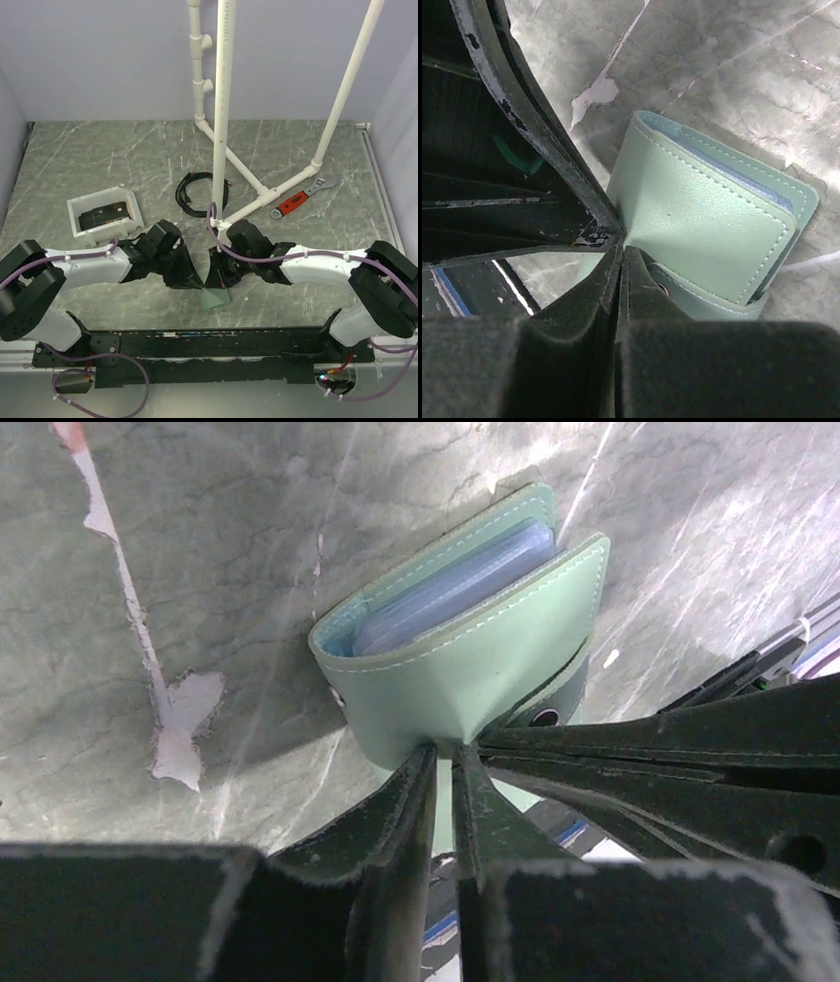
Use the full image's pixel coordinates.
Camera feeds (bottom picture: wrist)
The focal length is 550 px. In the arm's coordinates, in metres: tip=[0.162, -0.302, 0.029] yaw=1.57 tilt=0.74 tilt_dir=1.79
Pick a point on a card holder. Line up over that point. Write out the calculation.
Card holder: pixel (473, 634)
Going straight down, the gripper lands at: (394, 708)
Offset right in the image ≈ 0.007 m
Offset up in the image ≈ 0.039 m
Image right, in the arm's axes = (cos(yaw), sin(yaw)) = (cos(1.57), sin(1.57)) = (0.001, 1.000)
Image up, in the arm's axes = (-sin(yaw), cos(yaw)) = (-1.000, 0.001)
Move = offset right × image right + offset up × image up = 0.007 × (0.001, 1.000) + 0.039 × (-1.000, 0.001) = (-0.039, 0.007) m
New position = tip + move = (0.162, -0.302) + (-0.039, 0.007) = (0.123, -0.295) m
Distance to move = √((-0.039)² + 0.007²) = 0.040 m
Lined up already (within 0.02 m)? 0.040 ≥ 0.02, so no
